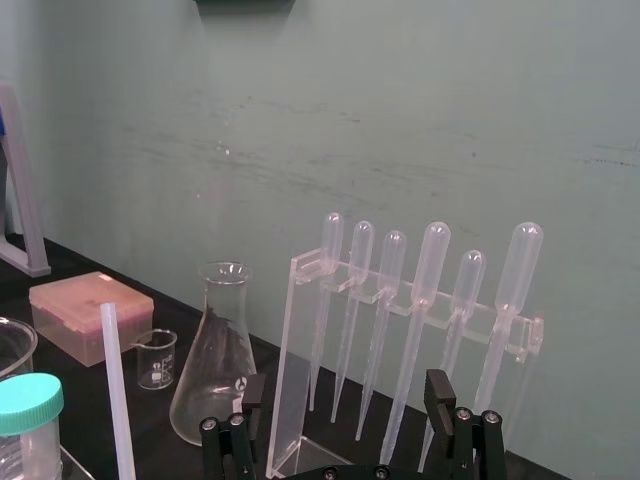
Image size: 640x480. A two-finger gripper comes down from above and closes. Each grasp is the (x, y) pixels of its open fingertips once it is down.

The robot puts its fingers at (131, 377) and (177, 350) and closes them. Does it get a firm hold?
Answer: Yes

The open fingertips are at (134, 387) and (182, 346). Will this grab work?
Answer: Yes

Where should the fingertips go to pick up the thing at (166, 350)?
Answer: [[123, 367], [186, 360]]

